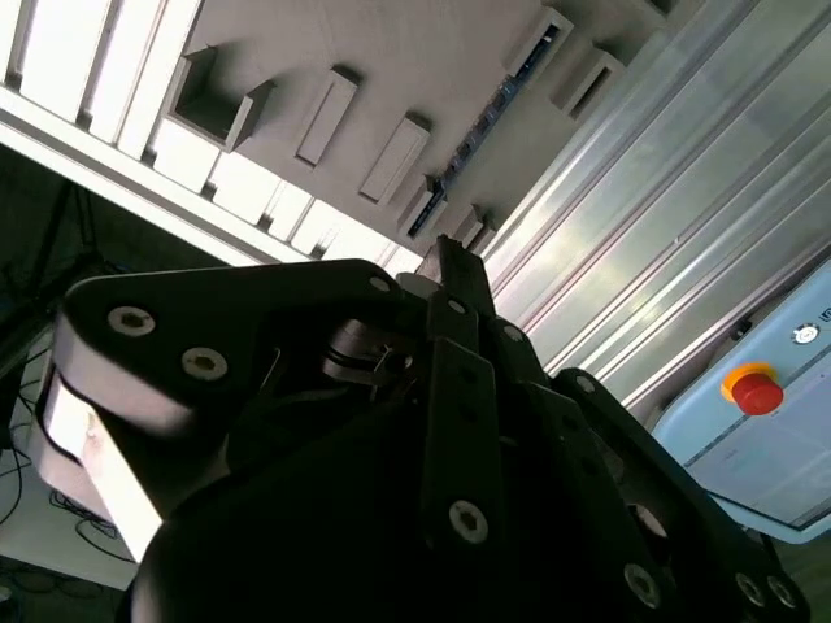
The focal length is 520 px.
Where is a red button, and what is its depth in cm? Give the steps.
Location: (757, 395)
Opposite edges: (741, 379), (773, 411)
Apparent size = sqrt((773 - 741)^2 + (411 - 379)^2) = 45 px
Physical size: about 3.0 cm
Depth = focal length * physical size / apparent size = 520 * 3.0 / 45 = 34.7 cm
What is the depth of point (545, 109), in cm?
29.3
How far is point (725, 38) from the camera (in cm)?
27.6
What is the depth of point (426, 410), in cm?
8.3
